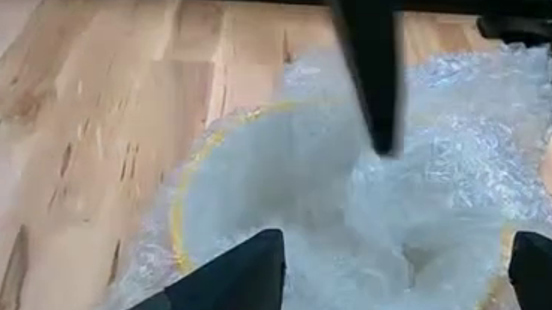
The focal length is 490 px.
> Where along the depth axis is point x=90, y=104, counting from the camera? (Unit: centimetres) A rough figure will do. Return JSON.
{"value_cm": 31}
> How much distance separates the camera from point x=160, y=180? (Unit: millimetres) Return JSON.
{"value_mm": 270}
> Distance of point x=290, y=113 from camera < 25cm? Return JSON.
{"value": true}
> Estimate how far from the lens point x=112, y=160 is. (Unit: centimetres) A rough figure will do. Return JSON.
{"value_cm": 28}
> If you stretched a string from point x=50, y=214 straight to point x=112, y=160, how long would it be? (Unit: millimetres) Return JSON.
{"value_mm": 42}
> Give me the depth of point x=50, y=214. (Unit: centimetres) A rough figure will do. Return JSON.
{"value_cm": 25}
